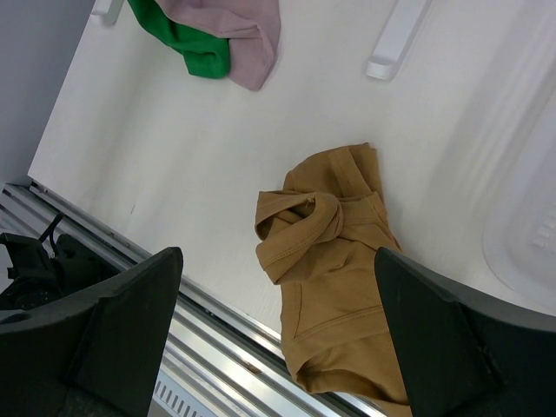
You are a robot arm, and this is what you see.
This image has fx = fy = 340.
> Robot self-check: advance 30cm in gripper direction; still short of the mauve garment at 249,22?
yes
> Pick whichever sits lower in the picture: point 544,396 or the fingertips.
point 544,396
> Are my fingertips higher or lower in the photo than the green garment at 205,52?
lower
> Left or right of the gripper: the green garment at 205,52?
left
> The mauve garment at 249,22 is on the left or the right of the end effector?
left
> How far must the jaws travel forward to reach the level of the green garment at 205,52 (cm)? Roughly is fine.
38cm
